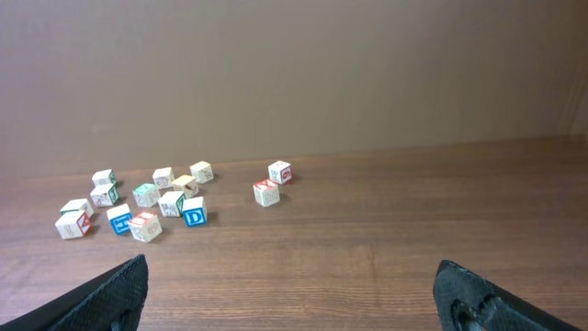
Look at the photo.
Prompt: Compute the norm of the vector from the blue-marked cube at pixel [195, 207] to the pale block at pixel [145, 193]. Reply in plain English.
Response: Roughly 0.123 meters in a straight line.

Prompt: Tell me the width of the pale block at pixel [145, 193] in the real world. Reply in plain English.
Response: 0.038 meters, roughly.

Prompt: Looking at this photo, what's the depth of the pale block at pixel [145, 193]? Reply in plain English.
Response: About 0.500 meters.

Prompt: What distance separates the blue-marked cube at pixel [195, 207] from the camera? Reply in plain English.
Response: It's about 0.437 meters away.

